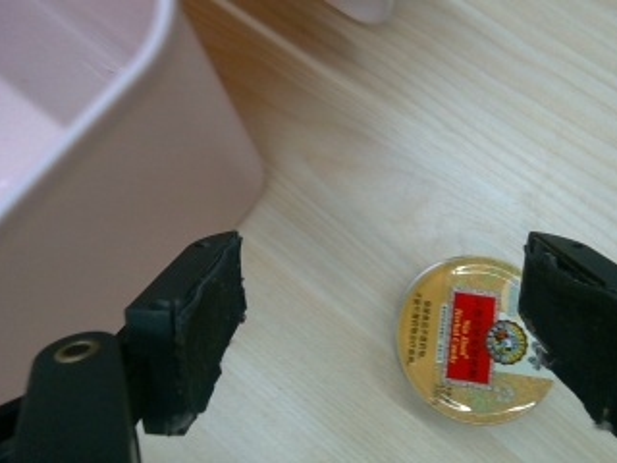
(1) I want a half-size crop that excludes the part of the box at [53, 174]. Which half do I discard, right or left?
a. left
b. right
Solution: a
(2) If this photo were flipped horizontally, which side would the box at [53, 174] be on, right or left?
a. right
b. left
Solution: a
